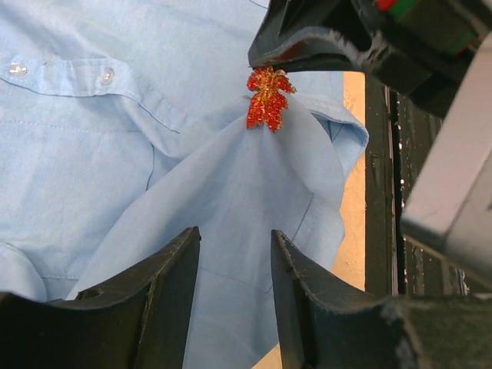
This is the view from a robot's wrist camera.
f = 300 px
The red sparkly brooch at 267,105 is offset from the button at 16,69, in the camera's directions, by 0.200 metres right, 0.046 metres down and 0.060 metres back.
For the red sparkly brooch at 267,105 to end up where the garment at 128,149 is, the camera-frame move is 0.109 metres left, 0.018 metres down and 0.063 metres forward.
